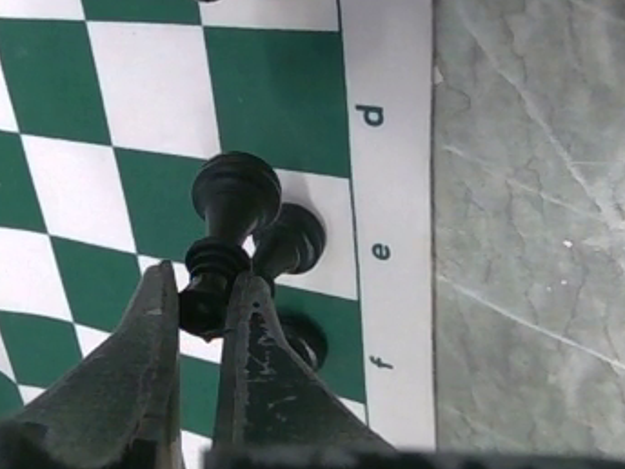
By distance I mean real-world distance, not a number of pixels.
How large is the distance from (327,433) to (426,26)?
4.37 inches

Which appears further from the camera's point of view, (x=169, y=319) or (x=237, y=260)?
(x=237, y=260)

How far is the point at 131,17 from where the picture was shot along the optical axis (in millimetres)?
197

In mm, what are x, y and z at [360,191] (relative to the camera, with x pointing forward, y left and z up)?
(196, -11, 11)

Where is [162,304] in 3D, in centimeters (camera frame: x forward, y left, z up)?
(12.0, 2.3, -1.1)

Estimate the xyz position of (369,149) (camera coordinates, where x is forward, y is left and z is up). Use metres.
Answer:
(0.188, -0.013, 0.020)

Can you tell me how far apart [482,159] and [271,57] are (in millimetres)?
55

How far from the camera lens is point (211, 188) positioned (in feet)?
0.537

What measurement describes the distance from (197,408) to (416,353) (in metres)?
0.137

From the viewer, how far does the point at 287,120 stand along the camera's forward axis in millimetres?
193

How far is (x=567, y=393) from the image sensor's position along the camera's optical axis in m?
0.202

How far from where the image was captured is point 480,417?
21.9cm

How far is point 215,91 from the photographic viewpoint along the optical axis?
0.650ft

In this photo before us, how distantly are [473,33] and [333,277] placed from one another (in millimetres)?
78

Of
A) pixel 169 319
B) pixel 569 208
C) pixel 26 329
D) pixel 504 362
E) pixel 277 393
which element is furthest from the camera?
pixel 26 329

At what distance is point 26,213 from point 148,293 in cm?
14.9

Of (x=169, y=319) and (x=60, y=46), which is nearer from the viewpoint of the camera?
(x=169, y=319)

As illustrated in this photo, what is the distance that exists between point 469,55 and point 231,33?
57 millimetres

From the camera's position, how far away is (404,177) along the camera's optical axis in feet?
0.618

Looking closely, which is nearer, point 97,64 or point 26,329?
point 97,64

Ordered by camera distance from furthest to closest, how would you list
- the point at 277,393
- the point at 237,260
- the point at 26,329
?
1. the point at 26,329
2. the point at 237,260
3. the point at 277,393

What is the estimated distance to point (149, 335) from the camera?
10.7 centimetres

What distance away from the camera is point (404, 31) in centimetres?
16.9
